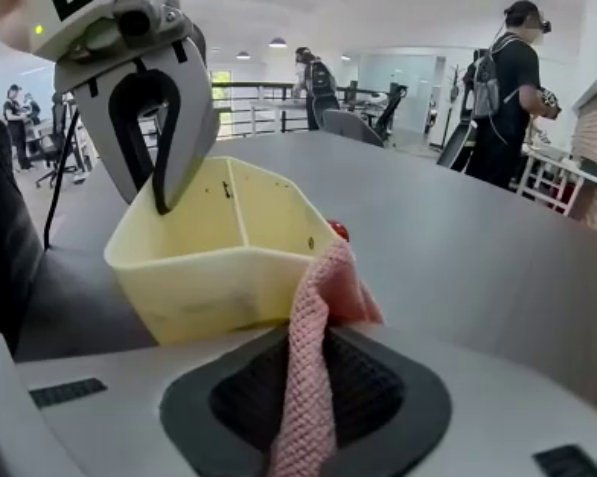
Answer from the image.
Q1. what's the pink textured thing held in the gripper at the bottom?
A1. A piece of pink cloth

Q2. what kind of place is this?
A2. An open office or lab space

Q3. What is the distance between the camera and pixel x=512, y=204? Measure in inches.
A3. 14.0 in.

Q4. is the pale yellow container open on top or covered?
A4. It's open on top.

Q5. What is the distance between the camera and the box at x=209, y=259? Measure in inches.
A5. 3.1 in.

Q6. In this photo, does pixel x=325, y=214 lie less than 9 in from the point the shot was taken from?
A6. Nope.

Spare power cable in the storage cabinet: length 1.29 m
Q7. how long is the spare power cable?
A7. 1.29 m

Q8. which one is more distant pixel x=443, y=211 or pixel x=343, y=49
A8. Pixel x=343, y=49.

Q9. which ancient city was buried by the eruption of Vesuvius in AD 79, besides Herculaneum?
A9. Pompeii

